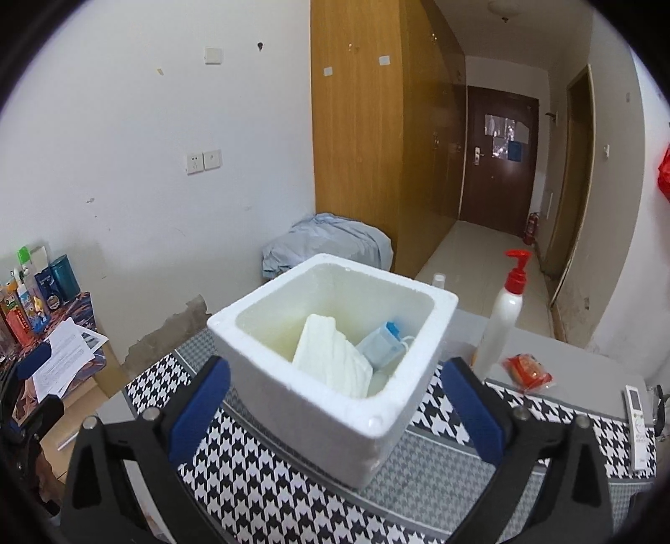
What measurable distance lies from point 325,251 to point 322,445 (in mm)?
1142

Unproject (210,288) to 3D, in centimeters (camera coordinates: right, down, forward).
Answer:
(-62.5, 2.0, 117.2)

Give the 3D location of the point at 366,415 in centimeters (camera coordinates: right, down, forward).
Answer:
(1.8, 7.7, 13.6)

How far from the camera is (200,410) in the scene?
0.08 metres

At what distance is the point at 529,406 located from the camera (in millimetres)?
265

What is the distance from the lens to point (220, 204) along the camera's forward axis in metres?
1.08

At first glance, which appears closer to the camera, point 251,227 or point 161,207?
point 161,207

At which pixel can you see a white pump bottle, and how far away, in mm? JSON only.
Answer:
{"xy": [502, 326], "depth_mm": 269}

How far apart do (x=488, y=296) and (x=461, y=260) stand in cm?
61.4

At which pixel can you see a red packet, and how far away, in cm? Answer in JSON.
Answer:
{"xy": [528, 373], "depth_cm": 29.4}

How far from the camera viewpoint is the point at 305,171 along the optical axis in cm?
147.1

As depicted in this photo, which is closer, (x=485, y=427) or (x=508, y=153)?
(x=485, y=427)

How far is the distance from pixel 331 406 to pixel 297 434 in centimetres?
8.8

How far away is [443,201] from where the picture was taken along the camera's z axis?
227.2cm

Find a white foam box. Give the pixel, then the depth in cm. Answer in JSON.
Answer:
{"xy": [318, 402], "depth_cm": 14.5}

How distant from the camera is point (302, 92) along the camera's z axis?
119.4 centimetres

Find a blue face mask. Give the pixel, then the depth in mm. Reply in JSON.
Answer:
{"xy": [383, 343], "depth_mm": 275}

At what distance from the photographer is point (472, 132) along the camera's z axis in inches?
105.54

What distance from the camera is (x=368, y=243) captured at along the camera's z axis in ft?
4.38

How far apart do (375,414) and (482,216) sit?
3.82 m

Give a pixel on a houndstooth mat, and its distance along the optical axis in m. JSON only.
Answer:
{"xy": [259, 481], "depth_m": 0.216}

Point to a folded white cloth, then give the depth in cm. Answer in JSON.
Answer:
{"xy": [330, 360], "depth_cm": 27.3}

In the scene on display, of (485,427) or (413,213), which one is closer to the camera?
(485,427)
